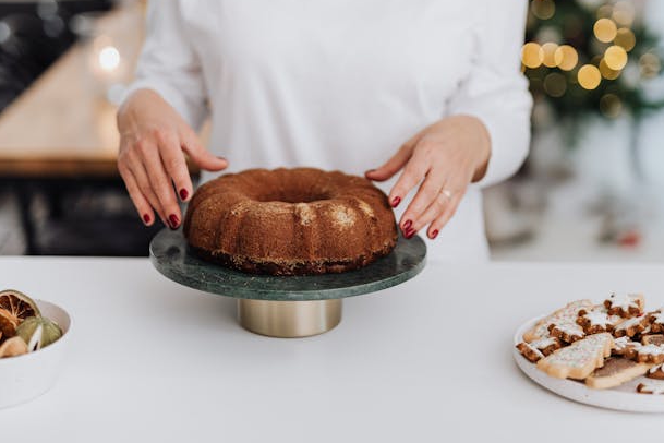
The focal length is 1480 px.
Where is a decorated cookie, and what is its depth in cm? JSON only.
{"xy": [578, 357], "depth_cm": 148.0}
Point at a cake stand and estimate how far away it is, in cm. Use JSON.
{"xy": [285, 290], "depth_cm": 150.6}
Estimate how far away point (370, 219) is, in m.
1.60
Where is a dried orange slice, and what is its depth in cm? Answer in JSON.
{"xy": [15, 304], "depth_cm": 153.6}
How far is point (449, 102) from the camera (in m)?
2.02
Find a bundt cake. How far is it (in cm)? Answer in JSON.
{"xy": [290, 220], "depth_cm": 156.7}
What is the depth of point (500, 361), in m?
1.57
